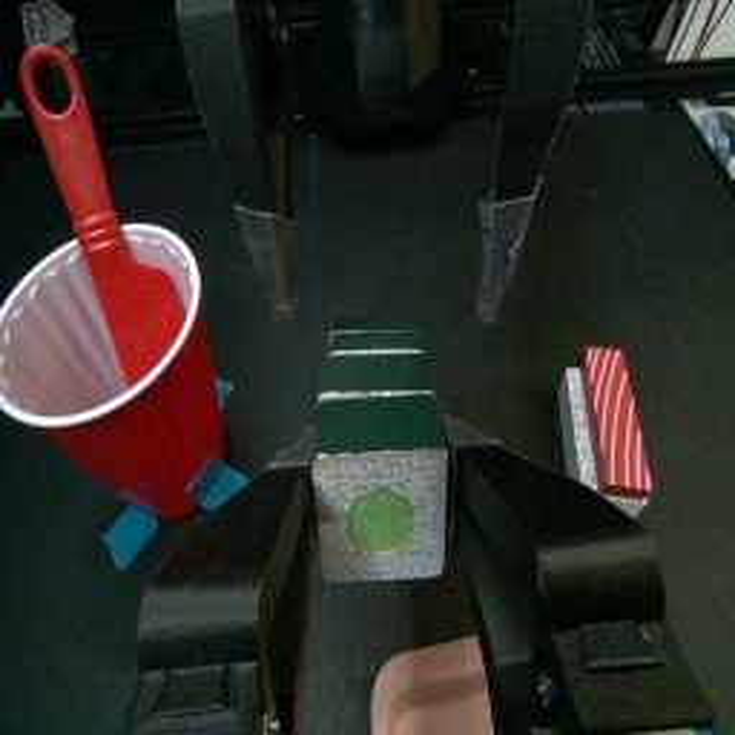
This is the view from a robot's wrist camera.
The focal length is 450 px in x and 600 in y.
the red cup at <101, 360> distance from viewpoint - 26 cm.
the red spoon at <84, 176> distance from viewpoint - 22 cm.
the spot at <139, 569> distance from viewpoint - 27 cm.
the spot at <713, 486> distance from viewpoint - 28 cm.
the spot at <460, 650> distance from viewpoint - 23 cm.
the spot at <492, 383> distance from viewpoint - 32 cm.
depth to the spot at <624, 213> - 40 cm.
